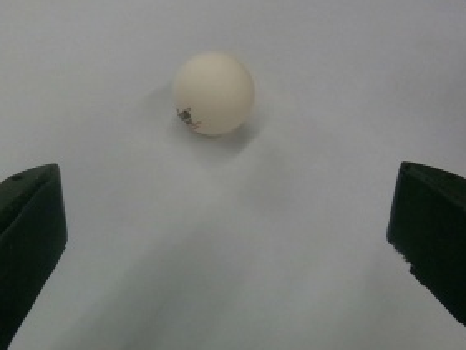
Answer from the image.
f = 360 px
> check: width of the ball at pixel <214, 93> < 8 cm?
yes
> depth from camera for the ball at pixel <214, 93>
15.9 cm
